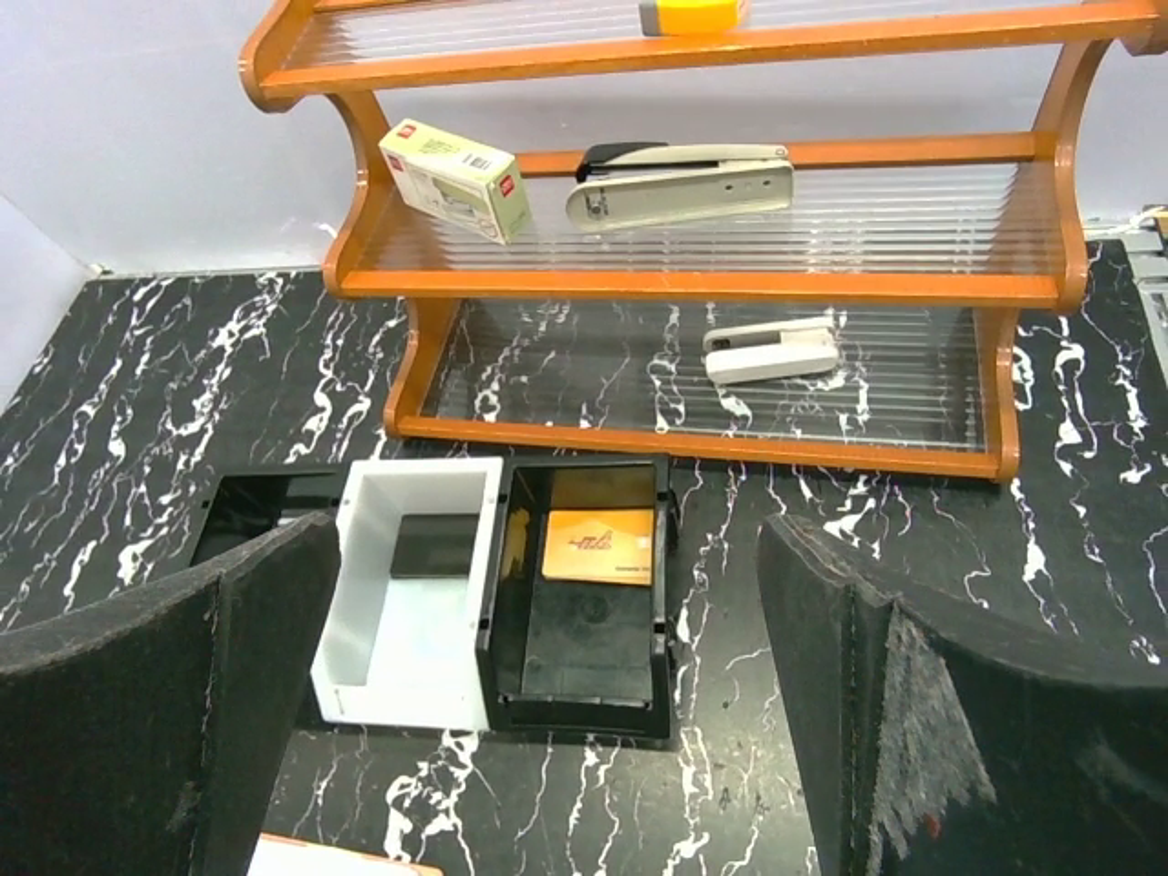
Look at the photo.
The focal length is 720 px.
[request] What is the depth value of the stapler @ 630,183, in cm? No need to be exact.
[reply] 48 cm
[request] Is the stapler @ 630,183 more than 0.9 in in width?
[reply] yes
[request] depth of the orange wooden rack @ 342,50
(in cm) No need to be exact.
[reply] 45 cm
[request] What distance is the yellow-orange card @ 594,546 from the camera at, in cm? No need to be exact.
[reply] 54 cm
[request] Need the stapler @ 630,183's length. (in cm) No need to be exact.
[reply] 15 cm
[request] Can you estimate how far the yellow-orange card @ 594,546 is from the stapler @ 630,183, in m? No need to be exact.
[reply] 0.26 m
